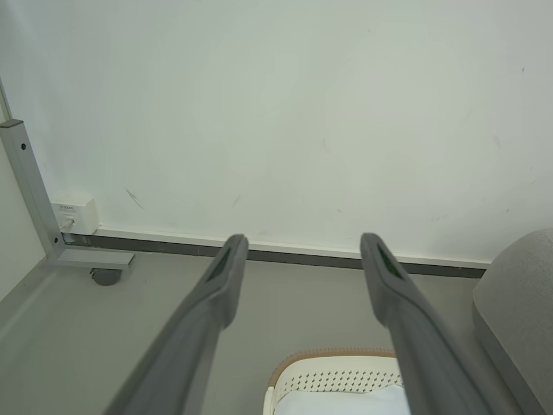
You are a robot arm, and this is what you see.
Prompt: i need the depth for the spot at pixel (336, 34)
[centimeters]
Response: 56.2cm

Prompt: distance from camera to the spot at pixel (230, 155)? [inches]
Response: 27.3in

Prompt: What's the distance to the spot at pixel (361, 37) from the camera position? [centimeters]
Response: 56.1cm

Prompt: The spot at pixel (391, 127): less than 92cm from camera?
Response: yep

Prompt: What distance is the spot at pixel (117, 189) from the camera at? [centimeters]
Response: 74.6cm

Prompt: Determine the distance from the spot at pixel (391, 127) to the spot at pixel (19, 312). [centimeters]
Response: 93.3cm

